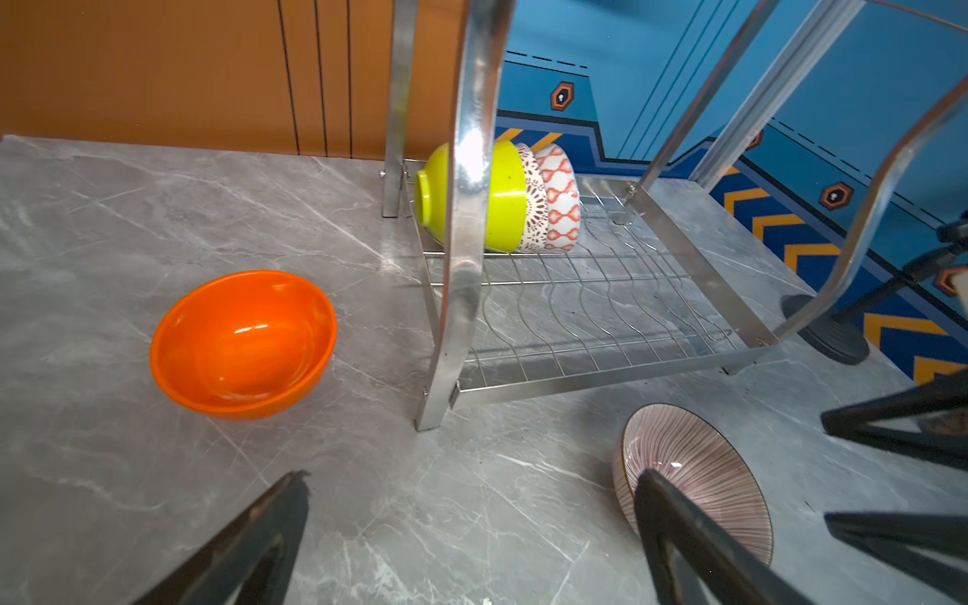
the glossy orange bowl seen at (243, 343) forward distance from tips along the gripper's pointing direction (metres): 0.16
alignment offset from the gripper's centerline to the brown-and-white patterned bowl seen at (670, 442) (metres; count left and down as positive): -0.17, +0.15
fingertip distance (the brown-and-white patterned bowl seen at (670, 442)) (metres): 0.28
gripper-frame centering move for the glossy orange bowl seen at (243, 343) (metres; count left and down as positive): +0.18, +0.06
